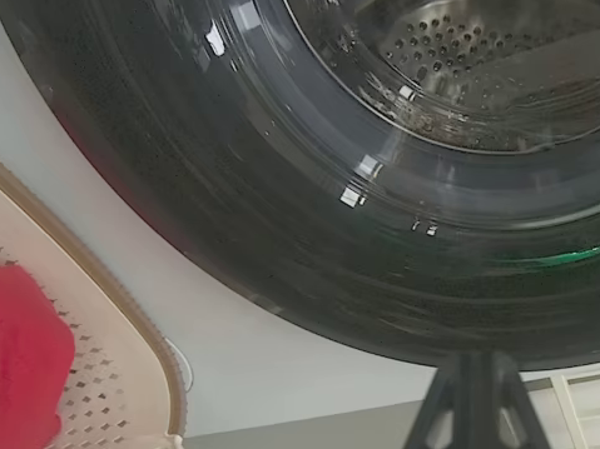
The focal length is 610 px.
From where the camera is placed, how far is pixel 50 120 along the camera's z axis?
0.45m

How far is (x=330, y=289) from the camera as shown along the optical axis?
1.314ft

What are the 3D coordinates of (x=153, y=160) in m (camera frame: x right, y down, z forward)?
(-0.080, -0.035, 0.397)

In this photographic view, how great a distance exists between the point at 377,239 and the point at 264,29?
142 mm

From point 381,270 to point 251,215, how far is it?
0.09 metres

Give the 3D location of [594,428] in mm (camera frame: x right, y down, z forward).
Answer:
(797, 561, 1512)

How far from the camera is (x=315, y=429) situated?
504 millimetres

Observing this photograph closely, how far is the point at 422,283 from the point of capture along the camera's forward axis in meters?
0.40

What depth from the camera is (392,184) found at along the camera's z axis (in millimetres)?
415

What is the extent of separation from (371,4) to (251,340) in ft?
0.82

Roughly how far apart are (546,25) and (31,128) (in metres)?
0.33

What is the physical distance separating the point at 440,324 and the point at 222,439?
25.7 cm

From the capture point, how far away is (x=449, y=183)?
1.336ft

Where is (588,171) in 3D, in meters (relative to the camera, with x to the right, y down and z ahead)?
(0.179, -0.036, 0.364)

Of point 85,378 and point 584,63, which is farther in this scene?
point 85,378

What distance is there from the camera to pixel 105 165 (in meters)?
0.42

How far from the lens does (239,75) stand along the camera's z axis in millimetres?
388

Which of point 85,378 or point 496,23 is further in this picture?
point 85,378

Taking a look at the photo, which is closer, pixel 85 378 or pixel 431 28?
pixel 431 28

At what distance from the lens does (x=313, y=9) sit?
38.7 cm

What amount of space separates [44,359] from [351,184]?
223 mm
